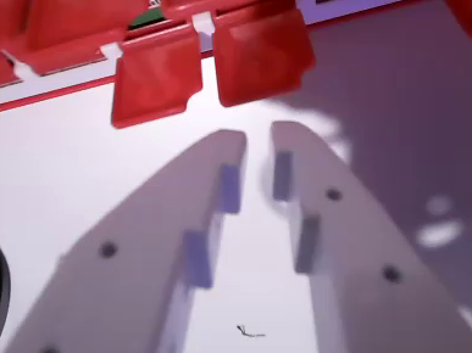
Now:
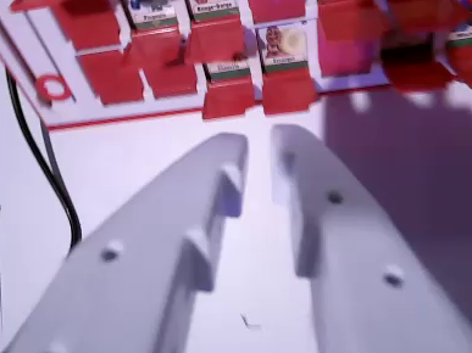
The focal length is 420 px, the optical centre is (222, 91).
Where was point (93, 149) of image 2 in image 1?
out of view
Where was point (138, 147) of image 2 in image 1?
[45, 139]
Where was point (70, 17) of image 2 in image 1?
out of view
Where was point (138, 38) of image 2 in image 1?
out of view
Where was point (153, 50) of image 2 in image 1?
out of view
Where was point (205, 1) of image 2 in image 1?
out of view
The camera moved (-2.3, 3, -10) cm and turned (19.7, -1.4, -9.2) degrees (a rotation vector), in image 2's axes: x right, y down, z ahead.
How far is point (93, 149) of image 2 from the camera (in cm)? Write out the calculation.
Same point in image 1: out of view, so can't triangulate
Estimated depth ≈ 26.1 cm
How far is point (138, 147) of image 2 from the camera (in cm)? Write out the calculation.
Same point in image 1: (45, 139)
Lens distortion: small
Without the rotation = (45, 139) rotated by (-19.7, 1.4, 9.2) degrees = (23, 263)
Parallax in y = 263 - 147 = 116 px
Pixels from centre = 263 - 91 = 172 px
Depth = (focal length × move down - pixels from centre × move ahead) / parallax = (420 × 3 - 172 × (-10)) / 116 = (1260 - (-1720)) / 116 = 2980 / 116 = 25.7 cm
